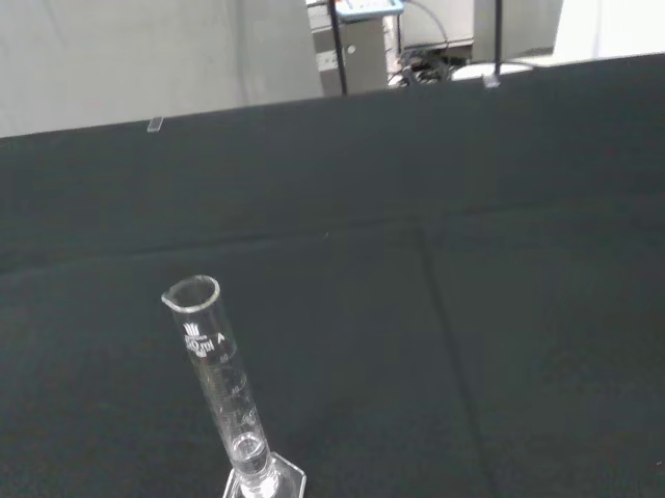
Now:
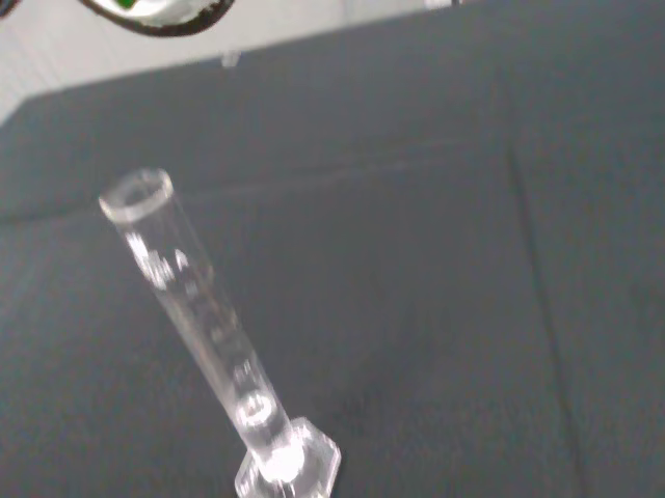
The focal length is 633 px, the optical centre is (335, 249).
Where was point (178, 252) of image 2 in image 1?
[219, 335]
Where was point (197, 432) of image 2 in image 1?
[181, 469]
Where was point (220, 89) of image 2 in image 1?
[148, 153]
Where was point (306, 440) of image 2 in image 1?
[279, 467]
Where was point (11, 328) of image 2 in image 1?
out of view
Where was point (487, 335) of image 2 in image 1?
[410, 378]
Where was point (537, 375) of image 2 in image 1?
[449, 408]
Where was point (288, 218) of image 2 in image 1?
[233, 280]
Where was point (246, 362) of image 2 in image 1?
[249, 411]
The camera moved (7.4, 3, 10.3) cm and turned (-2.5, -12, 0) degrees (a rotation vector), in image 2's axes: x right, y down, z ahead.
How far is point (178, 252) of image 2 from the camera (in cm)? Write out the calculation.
Same point in image 1: (219, 335)
Lens distortion: small
Without the rotation = (219, 335) rotated by (2.5, 12, 0) degrees = (353, 306)
Parallax in x = 353 − 178 = 175 px
Pixels from centre = 353 − 335 = 18 px
Depth = (focal length × move right − pixels from centre × move ahead) ÷ parallax = (633 × 7.4 − 18 × 10.3) ÷ 175 = (4684.2 − 185.4) ÷ 175 = 4498.8 ÷ 175 = 25.7 cm
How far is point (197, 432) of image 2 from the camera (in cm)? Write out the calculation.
Same point in image 1: (181, 469)
Lens distortion: small
Without the rotation = (181, 469) rotated by (2.5, 12, 0) degrees = (318, 433)
Parallax in x = 318 − 197 = 121 px
Pixels from centre = 318 − 335 = -17 px
Depth = (focal length × move right − pixels from centre × move ahead) ÷ parallax = (633 × 7.4 − (-17) × 10.3) ÷ 121 = (4684.2 − (-175.1)) ÷ 121 = 4859.3 ÷ 121 = 40.2 cm
